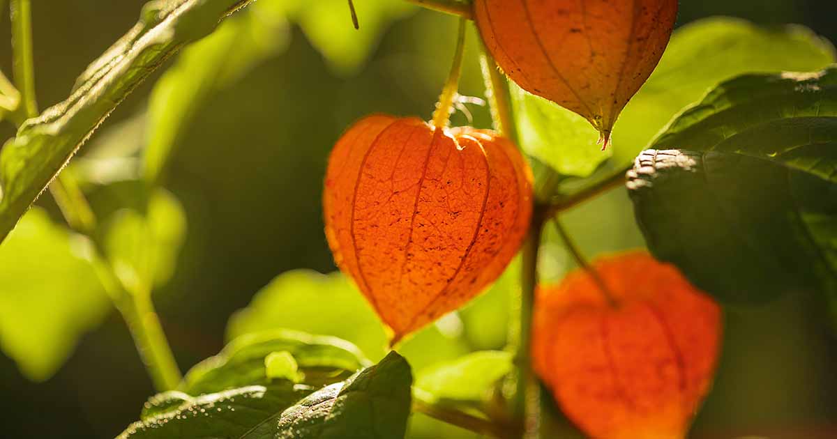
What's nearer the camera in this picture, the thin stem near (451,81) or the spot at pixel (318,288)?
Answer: thin stem near (451,81)
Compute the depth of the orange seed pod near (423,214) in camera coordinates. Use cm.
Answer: 27.9
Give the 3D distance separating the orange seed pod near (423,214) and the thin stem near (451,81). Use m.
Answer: 0.040
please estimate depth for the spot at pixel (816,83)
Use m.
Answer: 0.291
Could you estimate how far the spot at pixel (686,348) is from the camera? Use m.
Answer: 0.336
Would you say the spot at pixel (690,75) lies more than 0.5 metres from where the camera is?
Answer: no
